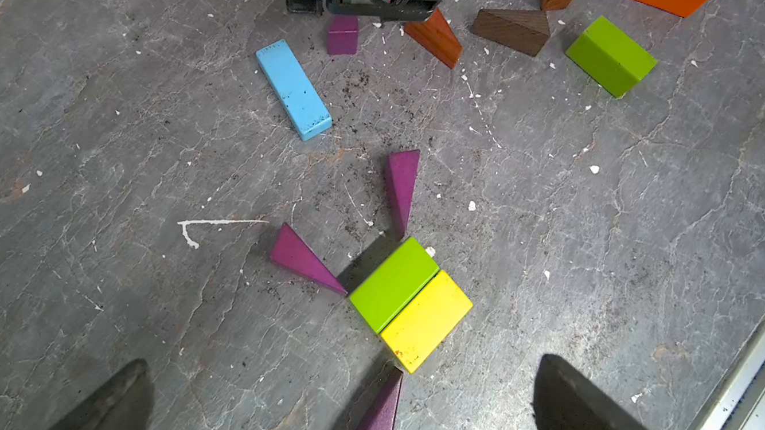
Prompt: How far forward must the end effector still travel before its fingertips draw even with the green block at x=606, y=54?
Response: It's 270 mm.

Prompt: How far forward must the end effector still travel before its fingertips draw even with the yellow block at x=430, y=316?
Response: It's 120 mm.

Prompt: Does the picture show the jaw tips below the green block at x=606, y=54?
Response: Yes.

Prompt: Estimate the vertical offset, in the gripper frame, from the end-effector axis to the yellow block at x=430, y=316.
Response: Shift 106 mm down.

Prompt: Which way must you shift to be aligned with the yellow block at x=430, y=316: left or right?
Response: Looks like right.

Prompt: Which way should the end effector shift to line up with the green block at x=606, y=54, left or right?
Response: I'd say right.

